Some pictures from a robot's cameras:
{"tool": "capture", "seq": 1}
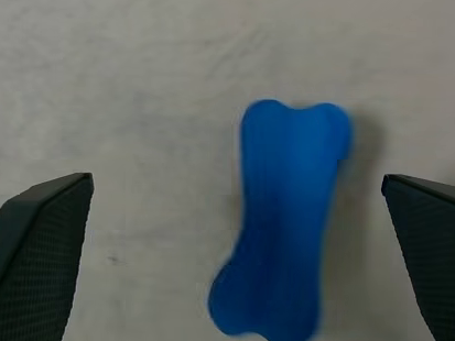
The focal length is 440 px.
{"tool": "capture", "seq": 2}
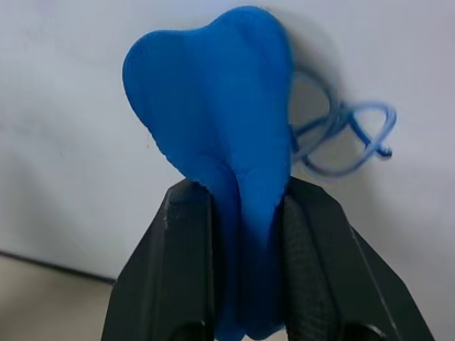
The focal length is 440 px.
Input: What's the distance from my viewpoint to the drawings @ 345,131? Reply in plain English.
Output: The distance between the lens and the drawings @ 345,131 is 10.6 centimeters.
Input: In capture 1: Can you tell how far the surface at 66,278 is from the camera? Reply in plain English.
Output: Looking through the camera, the surface at 66,278 is about 8.2 centimeters away.
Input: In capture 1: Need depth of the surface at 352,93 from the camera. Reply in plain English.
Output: In camera coordinates, the surface at 352,93 has a depth of 14.4 centimeters.
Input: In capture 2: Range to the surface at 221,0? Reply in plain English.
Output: The distance from the camera to the surface at 221,0 is 9.7 centimeters.
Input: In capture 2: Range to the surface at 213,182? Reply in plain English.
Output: The surface at 213,182 is at a depth of 8.6 centimeters.
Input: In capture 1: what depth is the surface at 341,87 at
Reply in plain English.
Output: From where the picture was taken, the surface at 341,87 is about 14.5 centimeters away.
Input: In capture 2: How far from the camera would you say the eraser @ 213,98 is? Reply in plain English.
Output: The distance from the camera to the eraser @ 213,98 is 8.9 centimeters.
